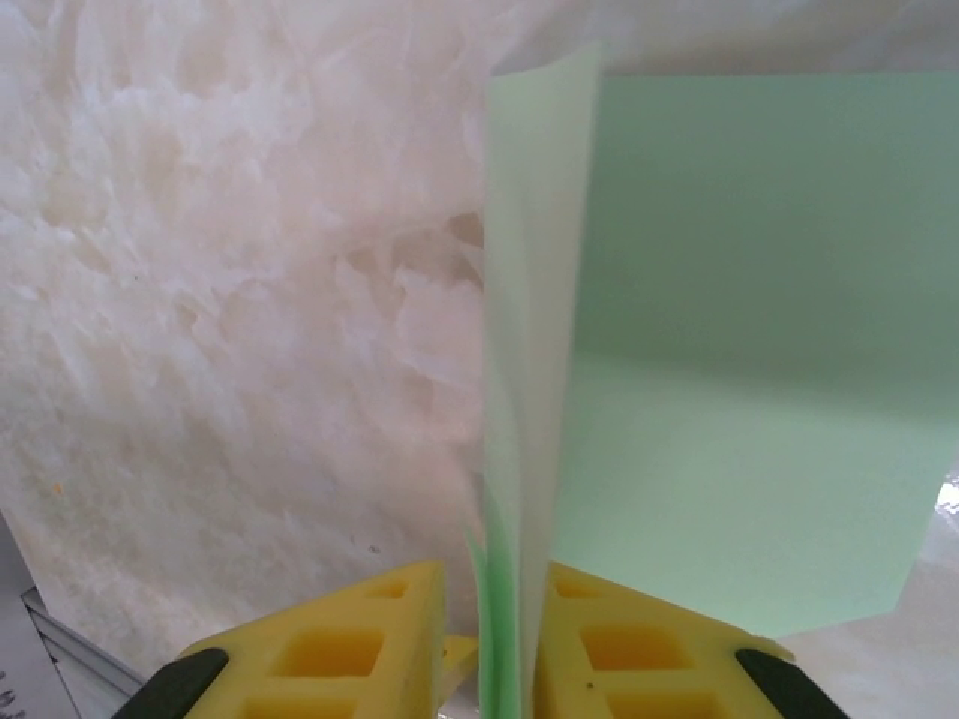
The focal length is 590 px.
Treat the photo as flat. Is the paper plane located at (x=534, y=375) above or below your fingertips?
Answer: Above.
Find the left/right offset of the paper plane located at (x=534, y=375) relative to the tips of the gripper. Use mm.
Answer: 12 mm to the right.
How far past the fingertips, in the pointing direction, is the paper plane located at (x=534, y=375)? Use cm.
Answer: Roughly 5.4 cm.
